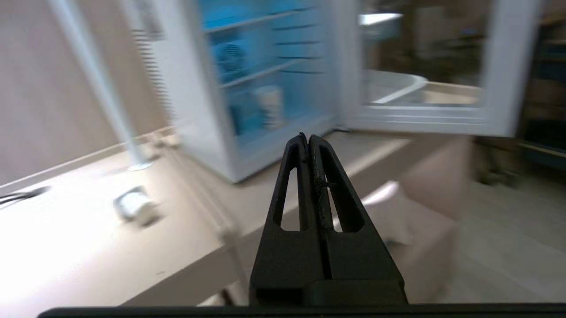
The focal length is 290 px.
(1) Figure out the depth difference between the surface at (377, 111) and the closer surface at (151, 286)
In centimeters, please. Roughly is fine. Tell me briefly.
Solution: 29 centimeters.
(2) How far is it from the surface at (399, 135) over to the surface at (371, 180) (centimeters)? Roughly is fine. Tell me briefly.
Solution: 17 centimeters
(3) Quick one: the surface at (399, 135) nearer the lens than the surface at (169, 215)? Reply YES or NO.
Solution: NO.
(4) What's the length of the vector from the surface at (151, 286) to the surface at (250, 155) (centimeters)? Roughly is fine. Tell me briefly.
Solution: About 33 centimeters, straight-line.
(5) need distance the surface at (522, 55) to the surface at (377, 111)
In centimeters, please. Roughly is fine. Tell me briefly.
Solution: Around 30 centimeters.
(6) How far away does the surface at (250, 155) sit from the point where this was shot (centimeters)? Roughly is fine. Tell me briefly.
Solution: Around 67 centimeters.
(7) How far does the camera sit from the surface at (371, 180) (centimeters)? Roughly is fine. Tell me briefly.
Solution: It's about 68 centimeters away.
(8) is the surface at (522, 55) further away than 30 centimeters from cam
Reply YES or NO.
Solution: YES.
